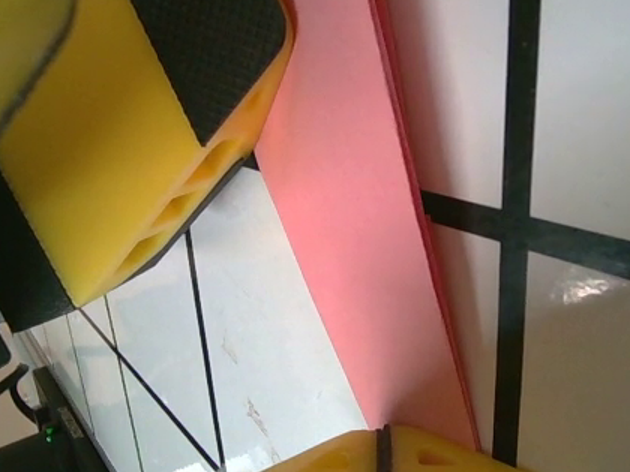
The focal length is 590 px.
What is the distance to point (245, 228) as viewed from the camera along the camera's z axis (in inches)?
4.91

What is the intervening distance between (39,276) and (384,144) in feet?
0.195

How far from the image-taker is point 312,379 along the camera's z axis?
11.6cm

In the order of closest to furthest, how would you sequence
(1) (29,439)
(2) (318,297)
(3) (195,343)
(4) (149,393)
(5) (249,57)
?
1. (5) (249,57)
2. (2) (318,297)
3. (3) (195,343)
4. (4) (149,393)
5. (1) (29,439)

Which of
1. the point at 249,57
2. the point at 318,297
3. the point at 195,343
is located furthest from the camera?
the point at 195,343

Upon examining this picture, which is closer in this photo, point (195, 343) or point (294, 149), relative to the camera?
point (294, 149)

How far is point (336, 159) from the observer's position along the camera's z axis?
8.7 centimetres

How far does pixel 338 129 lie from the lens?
85 millimetres

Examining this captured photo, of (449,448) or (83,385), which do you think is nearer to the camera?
(449,448)

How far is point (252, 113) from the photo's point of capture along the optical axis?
91mm

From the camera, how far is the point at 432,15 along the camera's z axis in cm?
6.9

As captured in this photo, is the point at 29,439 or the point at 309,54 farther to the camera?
the point at 29,439

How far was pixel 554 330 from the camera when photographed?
6.4cm

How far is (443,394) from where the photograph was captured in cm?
8.2

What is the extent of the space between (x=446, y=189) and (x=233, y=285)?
75 millimetres

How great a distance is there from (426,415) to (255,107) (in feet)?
0.174

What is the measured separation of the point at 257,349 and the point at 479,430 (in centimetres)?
6.6

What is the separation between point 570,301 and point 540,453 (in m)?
0.022

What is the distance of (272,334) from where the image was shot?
127mm

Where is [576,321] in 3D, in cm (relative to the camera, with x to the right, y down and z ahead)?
(2.8, 0.9, 6.2)

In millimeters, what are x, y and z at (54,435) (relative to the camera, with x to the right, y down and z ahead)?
(-172, 133, 407)

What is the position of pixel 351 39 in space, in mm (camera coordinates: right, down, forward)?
(5, -25, 77)

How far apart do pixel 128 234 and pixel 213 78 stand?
0.090 ft
